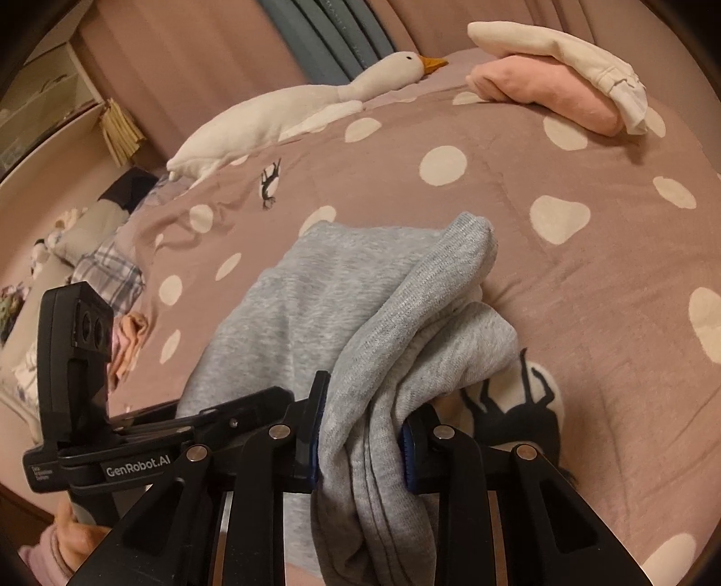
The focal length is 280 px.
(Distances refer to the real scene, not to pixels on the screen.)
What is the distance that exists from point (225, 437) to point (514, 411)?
0.162 meters

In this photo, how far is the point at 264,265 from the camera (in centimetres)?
40.3

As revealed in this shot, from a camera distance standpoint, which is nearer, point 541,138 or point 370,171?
point 541,138

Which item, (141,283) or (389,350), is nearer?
(389,350)

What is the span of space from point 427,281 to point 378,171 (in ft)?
1.093

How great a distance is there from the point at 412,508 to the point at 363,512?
17 mm

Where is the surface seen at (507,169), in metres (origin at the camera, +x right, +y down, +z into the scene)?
(0.175, -0.165, 0.266)

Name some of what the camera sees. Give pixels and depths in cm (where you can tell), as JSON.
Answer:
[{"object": "folded pink garment", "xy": [550, 95]}, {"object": "plush goose", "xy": [289, 108], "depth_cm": 54.0}, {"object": "cream garment", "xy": [559, 50]}]

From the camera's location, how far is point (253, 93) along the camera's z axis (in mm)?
917

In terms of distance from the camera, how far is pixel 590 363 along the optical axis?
12.8cm

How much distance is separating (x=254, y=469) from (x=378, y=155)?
16.40 inches

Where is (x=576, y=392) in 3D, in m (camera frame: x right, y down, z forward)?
(0.131, 0.051, 0.125)

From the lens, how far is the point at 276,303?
0.171 metres

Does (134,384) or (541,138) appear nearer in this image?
(541,138)

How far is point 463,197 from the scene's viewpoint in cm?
28.2

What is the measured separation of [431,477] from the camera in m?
0.066

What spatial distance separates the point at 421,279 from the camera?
0.312 feet

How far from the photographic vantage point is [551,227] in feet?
0.657
